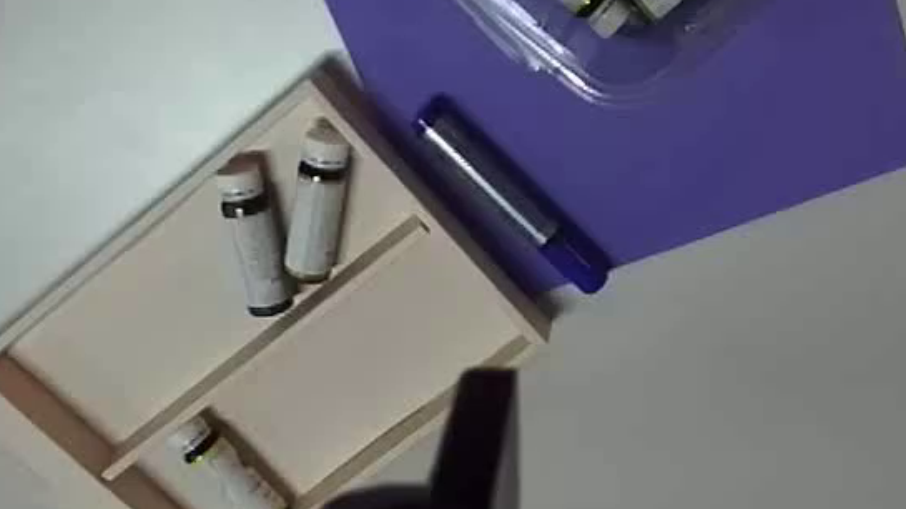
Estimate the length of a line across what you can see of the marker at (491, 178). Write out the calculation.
Physical size ≈ 12.9 cm
Edge pixels: (422, 109), (600, 288)
Size in pixels = √((600 − 422)² + (288 − 109)²) = 252 px
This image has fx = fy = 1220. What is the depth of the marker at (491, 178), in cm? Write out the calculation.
Distance from the camera = focal length × physical size ÷ size in pixels = 1220 × 12.9 ÷ 252 = 62.5 cm
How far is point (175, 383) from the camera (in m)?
0.674
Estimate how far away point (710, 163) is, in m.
0.624
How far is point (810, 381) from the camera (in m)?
0.676
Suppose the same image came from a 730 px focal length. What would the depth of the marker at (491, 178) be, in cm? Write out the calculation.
Distance from the camera = focal length × physical size ÷ size in pixels = 730 × 12.9 ÷ 252 = 37.4 cm
